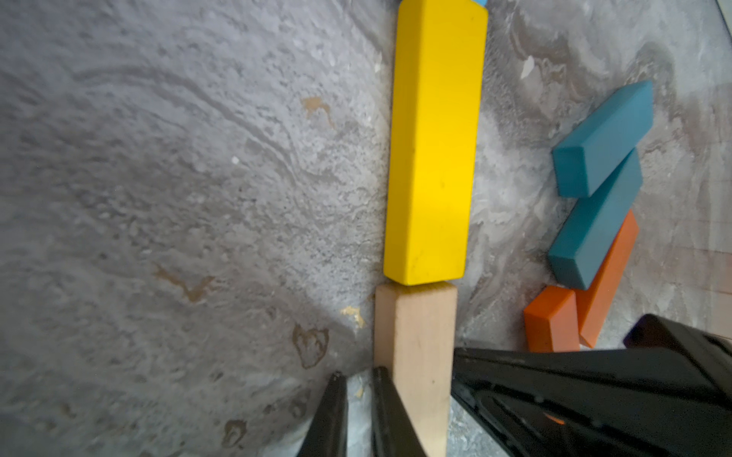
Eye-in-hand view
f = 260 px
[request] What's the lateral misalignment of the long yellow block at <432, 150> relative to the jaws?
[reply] 2.3 centimeters right, approximately.
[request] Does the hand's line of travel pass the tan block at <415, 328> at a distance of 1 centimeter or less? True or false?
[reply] false
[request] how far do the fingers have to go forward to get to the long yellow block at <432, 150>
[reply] 2.3 centimeters along the approach axis.
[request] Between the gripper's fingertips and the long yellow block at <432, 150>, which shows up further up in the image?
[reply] The long yellow block at <432, 150> is further up in the image.
